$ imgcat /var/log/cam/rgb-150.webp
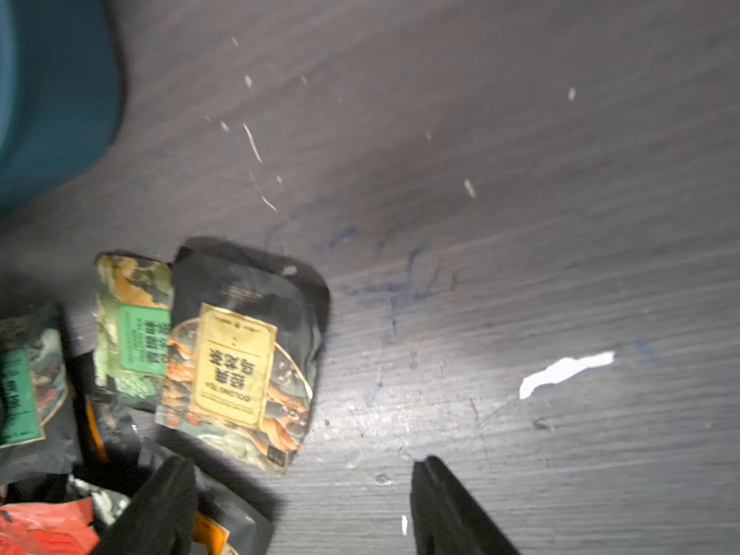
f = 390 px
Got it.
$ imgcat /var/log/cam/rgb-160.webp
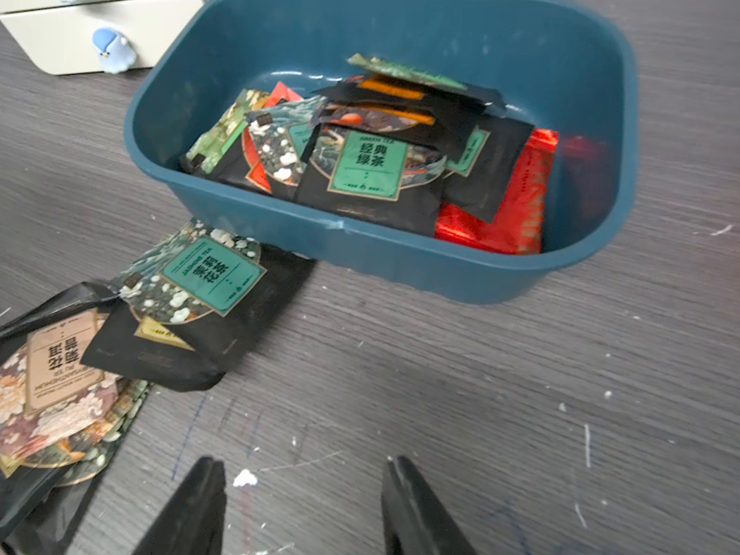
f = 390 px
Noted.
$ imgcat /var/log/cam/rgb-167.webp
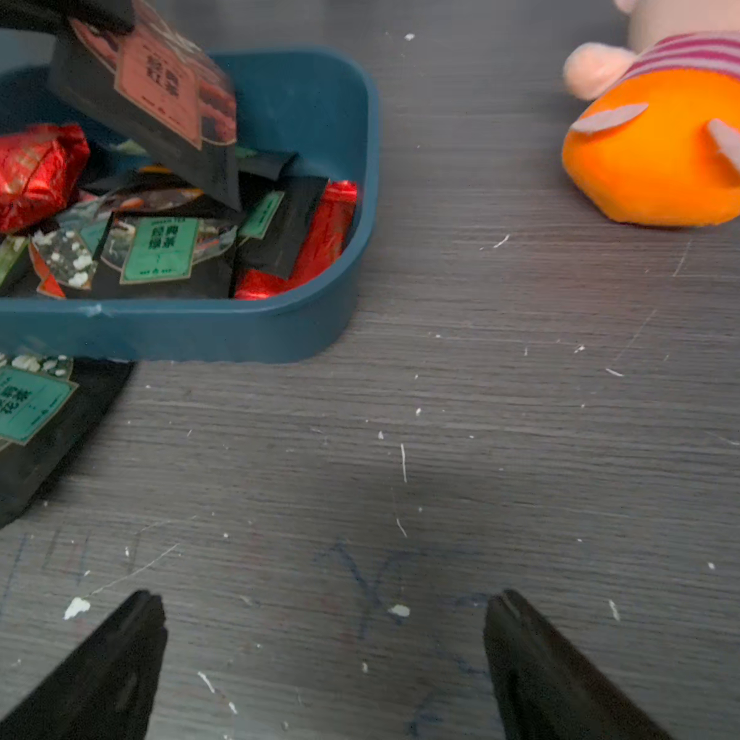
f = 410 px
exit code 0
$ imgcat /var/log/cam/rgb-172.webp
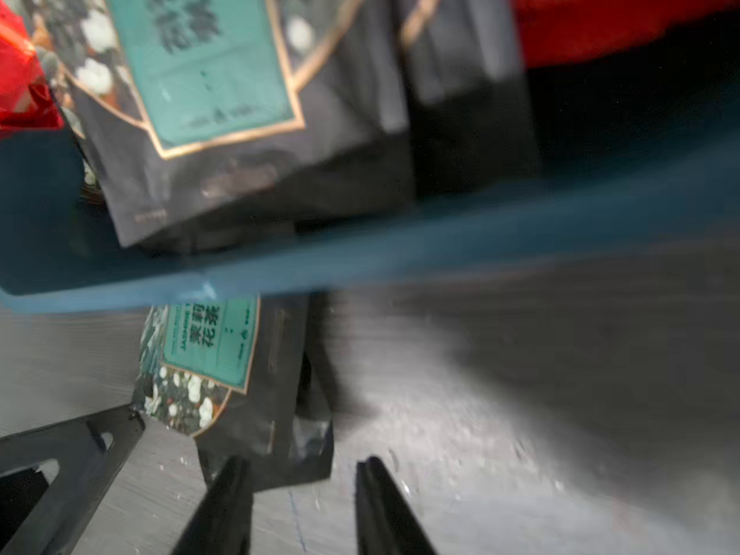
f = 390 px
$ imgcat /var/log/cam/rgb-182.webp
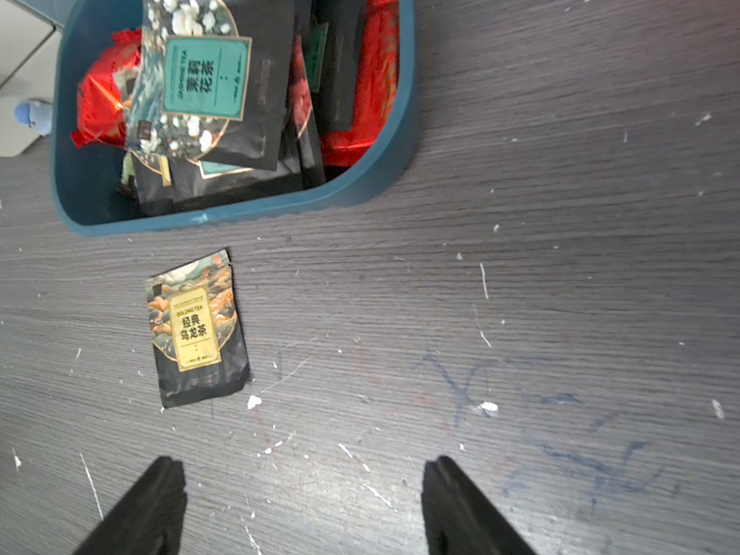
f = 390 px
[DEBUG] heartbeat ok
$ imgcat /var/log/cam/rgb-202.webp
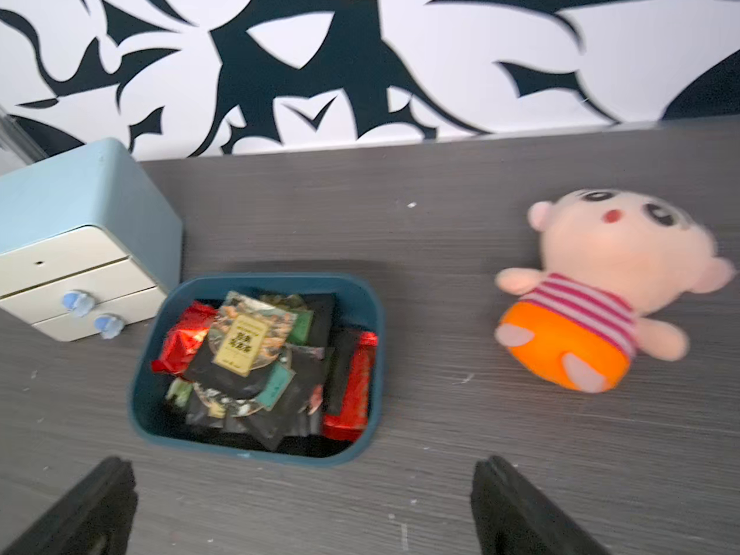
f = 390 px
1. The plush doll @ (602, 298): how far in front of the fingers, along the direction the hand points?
8.0 in
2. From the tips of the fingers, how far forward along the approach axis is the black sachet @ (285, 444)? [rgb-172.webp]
1.0 in
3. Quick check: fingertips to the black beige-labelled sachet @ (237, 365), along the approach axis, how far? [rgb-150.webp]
3.2 in
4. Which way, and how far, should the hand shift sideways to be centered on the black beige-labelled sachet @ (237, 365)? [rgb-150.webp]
1.5 in left
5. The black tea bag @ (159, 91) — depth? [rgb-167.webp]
7.0 in
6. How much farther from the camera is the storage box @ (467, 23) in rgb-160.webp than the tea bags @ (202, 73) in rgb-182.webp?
1.2 in
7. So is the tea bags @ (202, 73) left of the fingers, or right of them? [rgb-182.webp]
left
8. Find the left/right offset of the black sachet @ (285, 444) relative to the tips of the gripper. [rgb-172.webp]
0.4 in left
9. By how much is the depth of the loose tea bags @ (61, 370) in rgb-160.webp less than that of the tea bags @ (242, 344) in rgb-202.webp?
6.9 in
